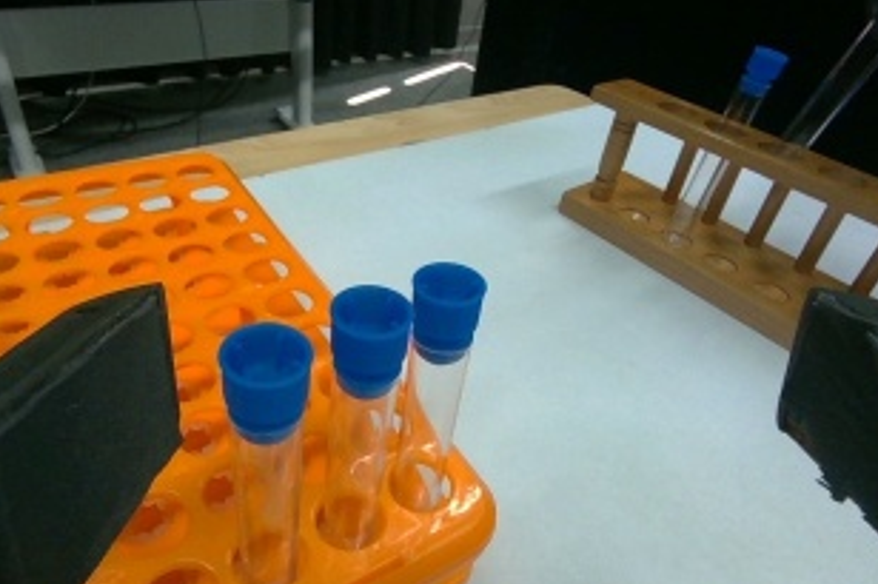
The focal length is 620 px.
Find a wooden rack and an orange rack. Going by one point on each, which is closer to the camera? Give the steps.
Wooden rack: at (753, 277), depth: about 34.4 cm
Orange rack: at (47, 240), depth: about 24.5 cm
Compare the depths: 24.5 < 34.4
Closer to the camera: orange rack
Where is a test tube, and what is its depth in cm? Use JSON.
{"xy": [266, 354], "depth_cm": 11.3}
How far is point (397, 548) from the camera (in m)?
0.159
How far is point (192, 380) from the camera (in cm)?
20.1
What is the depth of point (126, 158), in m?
1.676
